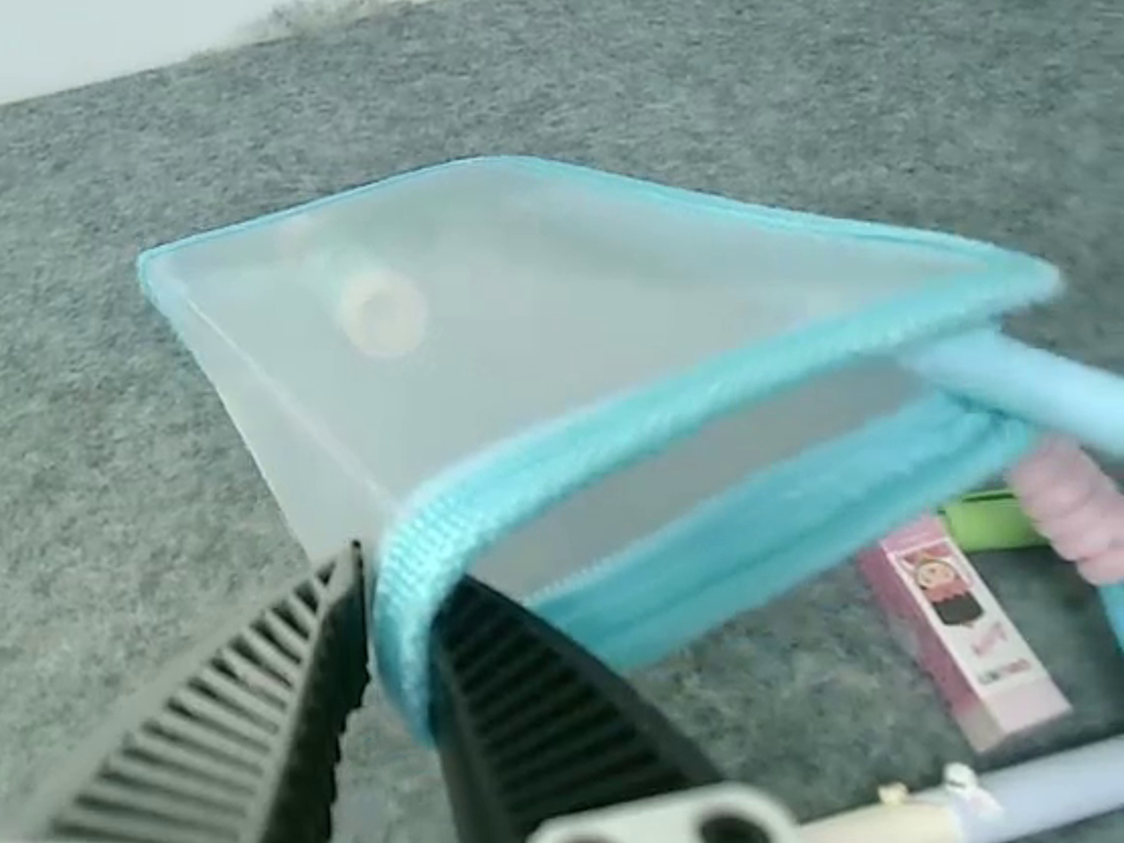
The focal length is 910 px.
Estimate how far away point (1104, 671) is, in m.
0.18
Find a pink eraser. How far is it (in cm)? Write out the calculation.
Position in the image: (999, 692)
Edges: (920, 661), (999, 608)
Span in pixels = √((999 − 920)² + (661 − 608)²) = 95 px
Actual span ≈ 1.8 cm
Distance = focal length × actual span / span in pixels = 910 × 1.8 / 95 = 17.2 cm
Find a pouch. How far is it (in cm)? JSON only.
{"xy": [626, 402], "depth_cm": 12.4}
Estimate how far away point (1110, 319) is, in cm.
23.0
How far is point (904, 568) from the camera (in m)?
0.19
